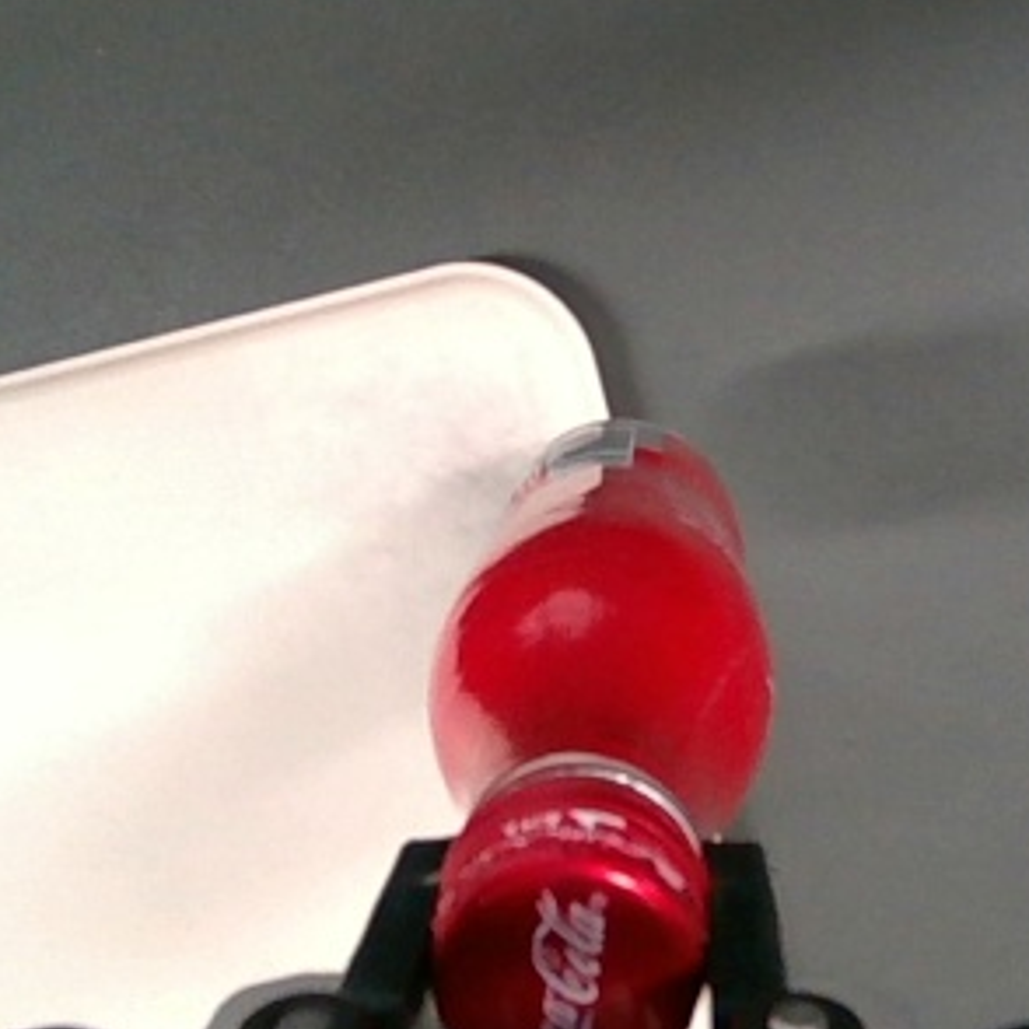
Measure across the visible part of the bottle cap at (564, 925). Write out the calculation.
Real size: about 2.5 cm
Endpoints: (435, 925), (705, 925)
Apparent size = 705 - 435 = 270 px
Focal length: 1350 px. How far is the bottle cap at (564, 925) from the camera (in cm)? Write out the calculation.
Depth = focal length * real size / apparent size = 1350 * 2.5 / 270 = 12.5 cm
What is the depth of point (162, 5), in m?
0.352
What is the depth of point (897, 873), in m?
0.409
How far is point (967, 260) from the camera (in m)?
0.364
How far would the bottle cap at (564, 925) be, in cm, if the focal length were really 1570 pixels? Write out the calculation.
Depth = focal length * real size / apparent size = 1570 * 2.5 / 270 = 14.5 cm
